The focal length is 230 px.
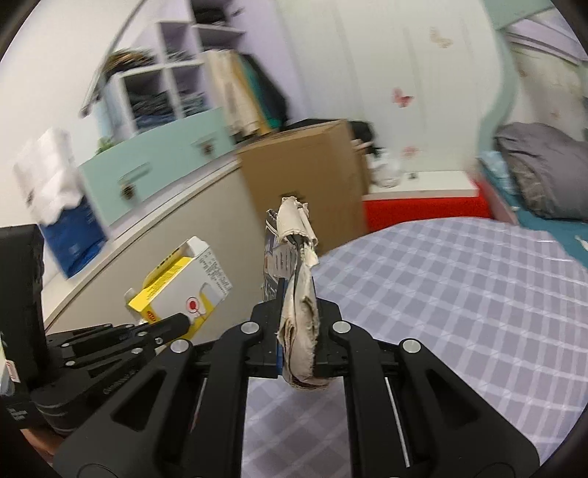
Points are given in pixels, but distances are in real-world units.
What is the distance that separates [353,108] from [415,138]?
0.44m

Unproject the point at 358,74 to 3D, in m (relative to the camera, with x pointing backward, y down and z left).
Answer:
(-1.118, -0.929, -0.393)

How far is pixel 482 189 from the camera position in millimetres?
1024

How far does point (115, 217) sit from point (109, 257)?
16.9 centimetres

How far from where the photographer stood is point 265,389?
0.625 feet

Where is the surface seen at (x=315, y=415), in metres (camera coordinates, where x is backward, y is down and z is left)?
(-0.155, 0.175, -0.020)

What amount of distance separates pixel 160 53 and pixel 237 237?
958 mm

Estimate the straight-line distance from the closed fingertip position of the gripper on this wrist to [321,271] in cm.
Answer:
21.0

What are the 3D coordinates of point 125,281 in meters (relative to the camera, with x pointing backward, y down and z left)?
(-0.541, 0.168, 0.519)

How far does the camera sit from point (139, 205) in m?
0.68

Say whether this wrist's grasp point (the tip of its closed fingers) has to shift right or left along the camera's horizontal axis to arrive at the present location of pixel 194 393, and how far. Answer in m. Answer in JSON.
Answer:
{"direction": "left", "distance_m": 0.035}

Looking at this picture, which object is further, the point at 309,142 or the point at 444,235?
the point at 309,142

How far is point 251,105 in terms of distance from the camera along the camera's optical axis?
39.83 inches

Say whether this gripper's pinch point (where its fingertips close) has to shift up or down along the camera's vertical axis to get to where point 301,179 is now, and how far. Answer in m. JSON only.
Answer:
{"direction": "up", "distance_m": 0.224}

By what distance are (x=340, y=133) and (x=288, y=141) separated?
0.23 metres

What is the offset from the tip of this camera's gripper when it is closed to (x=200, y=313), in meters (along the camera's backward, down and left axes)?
(-0.042, 0.037, 0.081)

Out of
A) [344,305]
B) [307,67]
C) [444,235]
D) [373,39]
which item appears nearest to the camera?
[344,305]

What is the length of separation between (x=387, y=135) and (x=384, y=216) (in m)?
0.53

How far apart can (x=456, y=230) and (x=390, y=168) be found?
3.211 feet

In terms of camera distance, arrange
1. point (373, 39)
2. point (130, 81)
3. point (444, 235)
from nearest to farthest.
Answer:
point (444, 235), point (130, 81), point (373, 39)

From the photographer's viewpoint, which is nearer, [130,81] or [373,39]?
[130,81]

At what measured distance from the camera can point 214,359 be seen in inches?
2.37

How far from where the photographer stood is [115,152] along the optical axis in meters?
0.57

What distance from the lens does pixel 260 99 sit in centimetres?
103.3

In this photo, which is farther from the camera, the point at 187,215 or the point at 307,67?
the point at 307,67

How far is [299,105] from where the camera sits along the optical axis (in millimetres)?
1324

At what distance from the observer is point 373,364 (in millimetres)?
58
